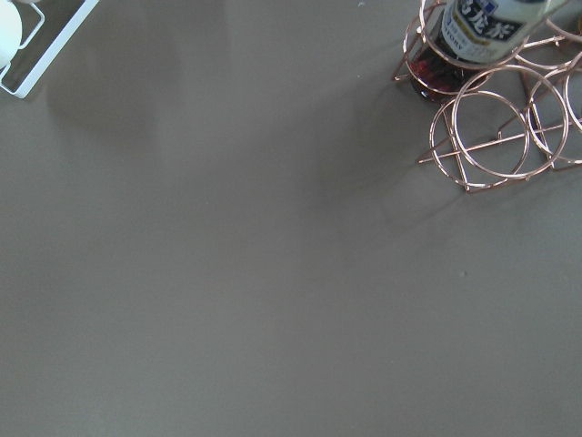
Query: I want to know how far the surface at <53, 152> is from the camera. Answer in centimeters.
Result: The estimated depth of the surface at <53, 152> from the camera is 43.6 cm.
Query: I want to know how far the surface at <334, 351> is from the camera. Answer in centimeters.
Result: The estimated depth of the surface at <334, 351> from the camera is 42.0 cm.
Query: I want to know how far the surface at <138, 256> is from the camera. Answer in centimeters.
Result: The estimated depth of the surface at <138, 256> from the camera is 42.9 cm.
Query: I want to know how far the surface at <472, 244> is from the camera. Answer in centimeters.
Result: The estimated depth of the surface at <472, 244> from the camera is 42.2 cm.
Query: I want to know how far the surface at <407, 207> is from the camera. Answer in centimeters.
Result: The estimated depth of the surface at <407, 207> from the camera is 42.5 cm.
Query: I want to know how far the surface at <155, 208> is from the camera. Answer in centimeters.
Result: The estimated depth of the surface at <155, 208> from the camera is 43.1 cm.
